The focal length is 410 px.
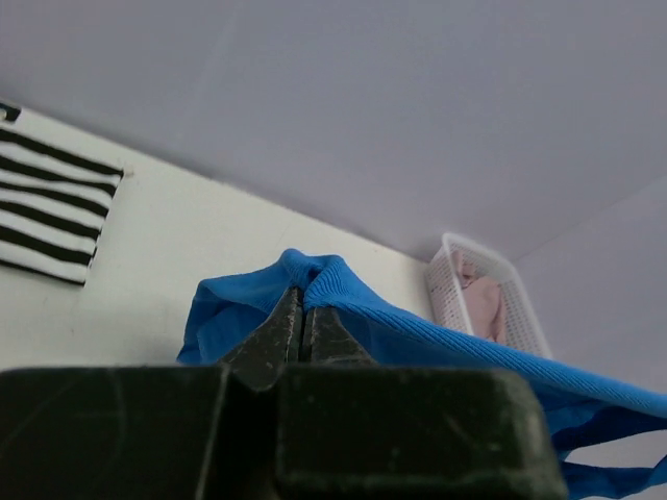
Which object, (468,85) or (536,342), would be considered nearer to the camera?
(468,85)

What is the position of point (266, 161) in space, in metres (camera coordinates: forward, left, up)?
(0.718, 0.104, 0.161)

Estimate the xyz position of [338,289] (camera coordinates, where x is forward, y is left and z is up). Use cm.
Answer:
(13.6, -0.4, -1.2)

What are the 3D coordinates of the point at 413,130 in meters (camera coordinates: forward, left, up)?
(0.682, -0.146, 0.206)

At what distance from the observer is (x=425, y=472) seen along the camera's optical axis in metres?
0.030

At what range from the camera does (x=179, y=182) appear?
68.2 centimetres

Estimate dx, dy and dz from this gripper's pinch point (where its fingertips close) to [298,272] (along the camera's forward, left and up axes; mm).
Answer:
(1, 5, 10)

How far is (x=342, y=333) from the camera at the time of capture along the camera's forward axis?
3.96 inches

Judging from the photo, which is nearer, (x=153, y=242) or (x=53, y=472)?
(x=53, y=472)

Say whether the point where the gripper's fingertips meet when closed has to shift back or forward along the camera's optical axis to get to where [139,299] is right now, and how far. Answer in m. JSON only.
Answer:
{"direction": "forward", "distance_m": 0.389}

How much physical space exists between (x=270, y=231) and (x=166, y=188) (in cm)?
19.0

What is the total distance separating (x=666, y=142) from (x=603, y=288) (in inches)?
11.57

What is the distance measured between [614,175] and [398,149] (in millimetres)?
448

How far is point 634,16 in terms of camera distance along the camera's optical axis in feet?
1.808

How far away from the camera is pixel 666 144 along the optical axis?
736mm

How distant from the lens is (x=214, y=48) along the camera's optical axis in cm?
55.1

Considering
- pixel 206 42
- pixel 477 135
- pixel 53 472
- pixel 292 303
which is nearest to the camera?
pixel 53 472

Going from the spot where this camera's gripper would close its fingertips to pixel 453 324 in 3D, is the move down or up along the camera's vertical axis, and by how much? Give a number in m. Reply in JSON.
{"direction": "down", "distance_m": 0.122}

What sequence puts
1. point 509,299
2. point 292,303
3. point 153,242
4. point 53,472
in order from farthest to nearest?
point 509,299, point 153,242, point 292,303, point 53,472

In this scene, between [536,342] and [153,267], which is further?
[536,342]

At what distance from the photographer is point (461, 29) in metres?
0.553

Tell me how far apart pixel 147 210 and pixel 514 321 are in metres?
0.809

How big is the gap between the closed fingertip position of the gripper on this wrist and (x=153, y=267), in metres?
0.487

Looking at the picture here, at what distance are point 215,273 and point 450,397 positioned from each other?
2.041 feet

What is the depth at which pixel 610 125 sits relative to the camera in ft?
2.283

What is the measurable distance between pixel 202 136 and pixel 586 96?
62.0 cm

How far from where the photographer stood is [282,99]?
622mm
